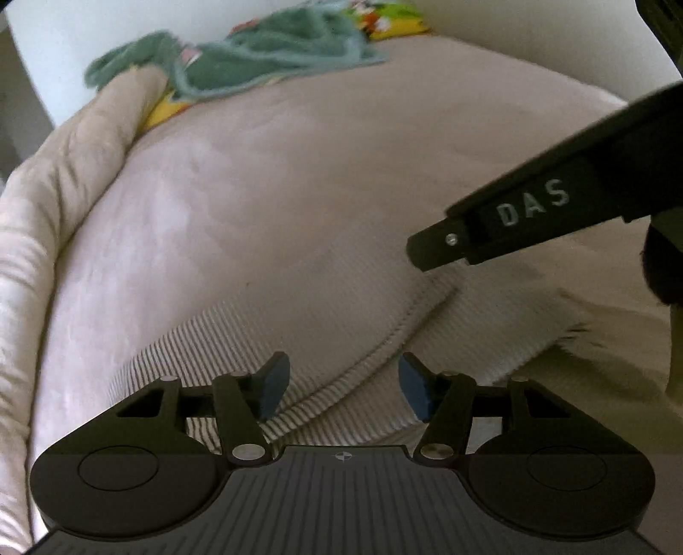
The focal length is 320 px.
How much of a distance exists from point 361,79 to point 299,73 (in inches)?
8.10

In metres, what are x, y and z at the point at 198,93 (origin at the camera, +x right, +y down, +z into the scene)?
(-0.401, -0.544, 0.715)

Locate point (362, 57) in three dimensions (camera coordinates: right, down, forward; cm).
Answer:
(5.1, -54.1, 61.3)

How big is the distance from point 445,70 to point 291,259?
501 mm

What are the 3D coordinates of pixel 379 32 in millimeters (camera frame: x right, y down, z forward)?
(117, -777, 746)

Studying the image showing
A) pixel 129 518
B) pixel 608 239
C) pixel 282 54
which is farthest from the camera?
pixel 282 54

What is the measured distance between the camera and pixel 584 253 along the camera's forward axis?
0.217 m

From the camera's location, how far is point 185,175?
0.422 metres

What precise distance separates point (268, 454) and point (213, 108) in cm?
76.4

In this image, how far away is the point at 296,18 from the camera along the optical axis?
26.53 inches

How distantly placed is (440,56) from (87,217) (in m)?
0.806

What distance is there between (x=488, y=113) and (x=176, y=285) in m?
0.437

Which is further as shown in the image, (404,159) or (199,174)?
(199,174)

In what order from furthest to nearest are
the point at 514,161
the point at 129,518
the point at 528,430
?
the point at 514,161 > the point at 528,430 > the point at 129,518

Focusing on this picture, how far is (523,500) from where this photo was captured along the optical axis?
0.042m

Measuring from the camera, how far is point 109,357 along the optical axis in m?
0.264

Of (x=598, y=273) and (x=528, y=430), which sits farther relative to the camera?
(x=598, y=273)

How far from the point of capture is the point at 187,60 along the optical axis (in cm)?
68.7

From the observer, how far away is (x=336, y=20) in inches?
26.50

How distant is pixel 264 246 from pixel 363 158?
0.150m

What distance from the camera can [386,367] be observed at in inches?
7.07

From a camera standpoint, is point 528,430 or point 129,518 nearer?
point 129,518

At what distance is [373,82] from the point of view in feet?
1.585
